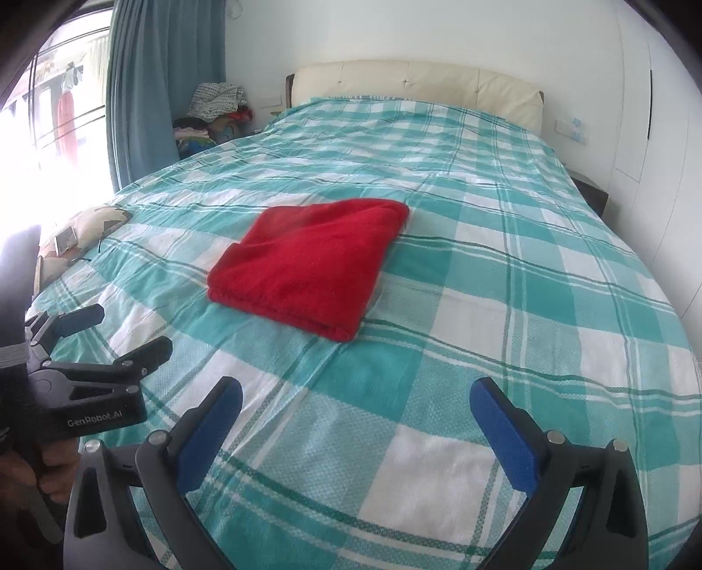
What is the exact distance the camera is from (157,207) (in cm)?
51.5

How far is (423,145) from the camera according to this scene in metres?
0.91

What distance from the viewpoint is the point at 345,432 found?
0.16 m

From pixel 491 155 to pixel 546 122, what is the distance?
0.85 m

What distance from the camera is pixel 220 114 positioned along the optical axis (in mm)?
1536

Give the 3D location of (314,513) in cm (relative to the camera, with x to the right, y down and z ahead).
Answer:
(-2.3, 12.5, 12.0)

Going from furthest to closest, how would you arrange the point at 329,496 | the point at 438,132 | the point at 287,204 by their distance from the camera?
1. the point at 438,132
2. the point at 287,204
3. the point at 329,496

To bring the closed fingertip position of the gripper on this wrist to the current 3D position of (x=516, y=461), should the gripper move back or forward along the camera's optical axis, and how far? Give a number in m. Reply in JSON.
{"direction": "back", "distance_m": 0.064}

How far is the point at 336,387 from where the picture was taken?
0.621 feet

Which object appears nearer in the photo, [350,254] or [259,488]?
[259,488]

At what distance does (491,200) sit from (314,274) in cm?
41.1

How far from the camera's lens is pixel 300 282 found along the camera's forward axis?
0.808 feet

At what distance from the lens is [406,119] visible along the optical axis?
1.11m

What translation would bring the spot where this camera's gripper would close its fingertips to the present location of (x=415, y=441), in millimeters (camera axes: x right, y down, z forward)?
(39, 55, 26)

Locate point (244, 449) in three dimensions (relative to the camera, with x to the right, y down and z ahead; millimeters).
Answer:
(-72, 99, 149)

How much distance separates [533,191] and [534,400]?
589 millimetres

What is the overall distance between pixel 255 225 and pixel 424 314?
25.1 cm

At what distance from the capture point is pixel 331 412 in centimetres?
17.3

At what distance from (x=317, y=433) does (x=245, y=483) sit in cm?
6.0

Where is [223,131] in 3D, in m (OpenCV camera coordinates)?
(-1.031, -1.346, 1.666)

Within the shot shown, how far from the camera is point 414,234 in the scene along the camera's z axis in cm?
34.4

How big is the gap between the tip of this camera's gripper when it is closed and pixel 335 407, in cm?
6.1

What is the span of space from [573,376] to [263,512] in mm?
266

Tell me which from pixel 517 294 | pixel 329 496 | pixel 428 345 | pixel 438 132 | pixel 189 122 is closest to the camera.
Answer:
pixel 329 496

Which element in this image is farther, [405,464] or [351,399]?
[351,399]

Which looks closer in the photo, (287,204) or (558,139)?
(287,204)

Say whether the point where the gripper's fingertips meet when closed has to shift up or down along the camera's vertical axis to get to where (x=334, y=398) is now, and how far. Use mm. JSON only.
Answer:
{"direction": "down", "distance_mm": 33}
